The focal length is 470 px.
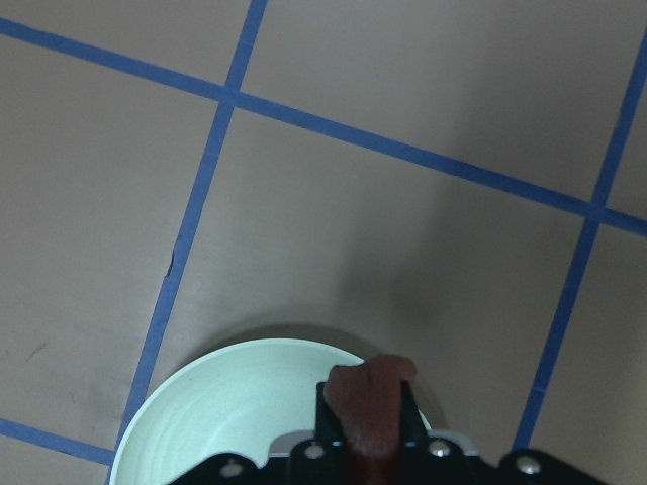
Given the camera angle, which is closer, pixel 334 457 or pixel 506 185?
pixel 334 457

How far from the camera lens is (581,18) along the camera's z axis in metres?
0.29

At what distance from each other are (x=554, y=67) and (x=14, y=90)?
0.34 meters

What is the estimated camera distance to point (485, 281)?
0.29 m

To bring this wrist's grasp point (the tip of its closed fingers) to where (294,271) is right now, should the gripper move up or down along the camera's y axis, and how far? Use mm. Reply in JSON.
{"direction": "up", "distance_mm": 40}

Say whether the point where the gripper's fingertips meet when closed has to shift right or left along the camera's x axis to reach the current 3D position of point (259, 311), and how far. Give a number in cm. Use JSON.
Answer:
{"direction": "left", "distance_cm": 5.5}

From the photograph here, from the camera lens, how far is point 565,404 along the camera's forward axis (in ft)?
0.97

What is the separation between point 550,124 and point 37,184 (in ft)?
1.06

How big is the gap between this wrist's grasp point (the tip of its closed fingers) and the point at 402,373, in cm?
2.1

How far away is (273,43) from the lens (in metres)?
0.29

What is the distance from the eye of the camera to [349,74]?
290mm

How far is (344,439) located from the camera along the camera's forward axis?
13.0 centimetres

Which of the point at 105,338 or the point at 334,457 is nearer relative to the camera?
the point at 334,457

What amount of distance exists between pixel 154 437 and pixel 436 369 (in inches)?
7.02

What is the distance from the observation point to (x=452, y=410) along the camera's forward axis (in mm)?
296

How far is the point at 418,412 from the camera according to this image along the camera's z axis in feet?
0.45

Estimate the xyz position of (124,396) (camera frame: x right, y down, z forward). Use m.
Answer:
(-0.128, 0.098, 0.295)

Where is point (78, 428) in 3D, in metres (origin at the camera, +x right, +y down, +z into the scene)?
(-0.158, 0.119, 0.296)

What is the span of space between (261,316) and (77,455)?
0.15m

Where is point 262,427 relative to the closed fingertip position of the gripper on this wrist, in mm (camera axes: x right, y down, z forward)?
(-53, 59, 133)

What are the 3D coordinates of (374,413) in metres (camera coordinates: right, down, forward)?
(0.013, 0.050, 0.135)

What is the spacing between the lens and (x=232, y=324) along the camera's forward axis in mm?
294

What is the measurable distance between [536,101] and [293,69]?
0.15 metres

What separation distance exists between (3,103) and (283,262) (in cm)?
20.0
